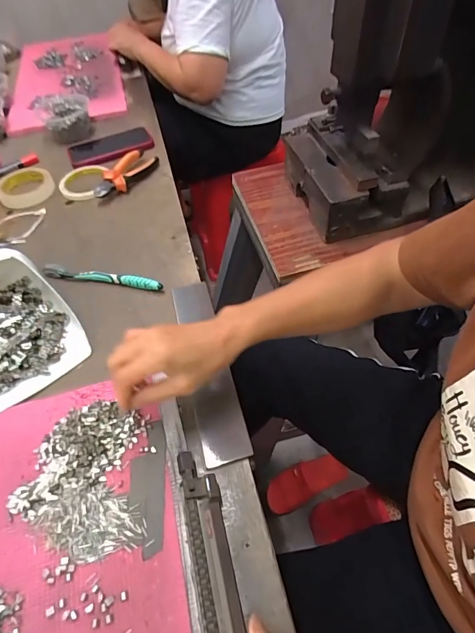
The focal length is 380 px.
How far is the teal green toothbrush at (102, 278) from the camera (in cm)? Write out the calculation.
Edge pixels: (43, 270), (163, 286)
Physical size across the line of sight ≈ 17.4 cm
Apparent size = √((163 - 43)² + (286 - 270)²) = 121 px
Distance from the camera = focal length · physical size / apparent size = 380 · 17.4 / 121 = 54.6 cm
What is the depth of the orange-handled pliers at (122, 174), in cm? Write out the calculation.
Edge pixels: (94, 196), (158, 158)
Physical size across the line of sight ≈ 13.6 cm
Apparent size = √((158 - 94)² + (196 - 158)²) = 74 px
Distance from the camera = focal length · physical size / apparent size = 380 · 13.6 / 74 = 69.8 cm
